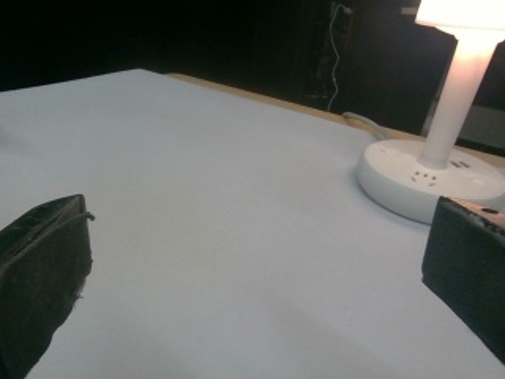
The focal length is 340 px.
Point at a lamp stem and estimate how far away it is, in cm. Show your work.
Location: (475, 49)
Edge pixels: (424, 165), (478, 37)
Size in pixels = sqrt((478 - 424)^2 + (165 - 37)^2) = 139 px
Actual size ≈ 10.3 cm
Distance = focal length * actual size / size in pixels = 340 * 10.3 / 139 = 25.2 cm
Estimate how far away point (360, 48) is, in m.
1.751
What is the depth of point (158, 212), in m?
0.274
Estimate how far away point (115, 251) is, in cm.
23.2
